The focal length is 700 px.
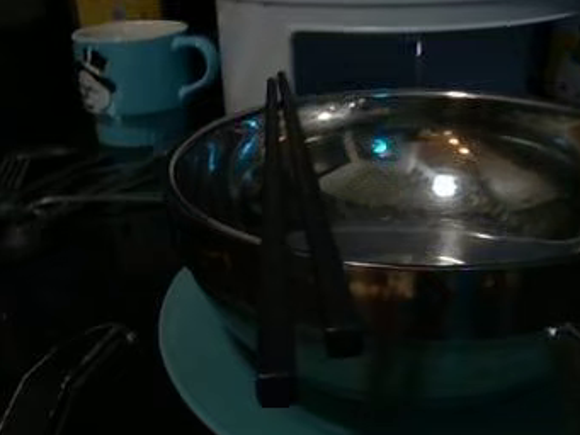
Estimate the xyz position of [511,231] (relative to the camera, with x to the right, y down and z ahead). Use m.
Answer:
(0.083, 0.005, 0.259)

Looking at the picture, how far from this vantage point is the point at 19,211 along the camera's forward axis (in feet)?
1.340

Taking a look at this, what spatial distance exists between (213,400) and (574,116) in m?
0.171

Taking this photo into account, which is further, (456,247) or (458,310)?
(456,247)

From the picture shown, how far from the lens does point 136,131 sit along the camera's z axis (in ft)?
1.725

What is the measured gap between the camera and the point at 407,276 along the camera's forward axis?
0.167m

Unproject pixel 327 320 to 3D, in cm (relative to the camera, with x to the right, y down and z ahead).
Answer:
(0.6, 1.7, 11.5)

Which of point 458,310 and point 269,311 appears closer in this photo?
point 269,311

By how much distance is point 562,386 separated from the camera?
0.100m

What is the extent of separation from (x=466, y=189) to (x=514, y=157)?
0.022 m

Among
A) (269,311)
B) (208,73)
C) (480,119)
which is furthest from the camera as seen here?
(208,73)

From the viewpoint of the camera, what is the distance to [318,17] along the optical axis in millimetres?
383

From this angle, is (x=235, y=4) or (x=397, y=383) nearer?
(x=397, y=383)

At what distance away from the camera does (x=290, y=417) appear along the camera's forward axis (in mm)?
214

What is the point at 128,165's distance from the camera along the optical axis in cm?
48.8

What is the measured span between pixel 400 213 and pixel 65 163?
0.303 m

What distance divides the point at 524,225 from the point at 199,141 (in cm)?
12.5

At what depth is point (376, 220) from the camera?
0.276 metres

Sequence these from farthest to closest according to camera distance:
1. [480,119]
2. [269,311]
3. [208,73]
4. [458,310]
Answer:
1. [208,73]
2. [480,119]
3. [458,310]
4. [269,311]

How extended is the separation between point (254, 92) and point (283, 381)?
13.91 inches

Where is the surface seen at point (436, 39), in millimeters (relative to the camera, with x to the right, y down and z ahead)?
(84, -103, 407)

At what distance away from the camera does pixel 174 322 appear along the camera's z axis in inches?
10.24

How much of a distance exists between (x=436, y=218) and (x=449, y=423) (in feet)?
0.291
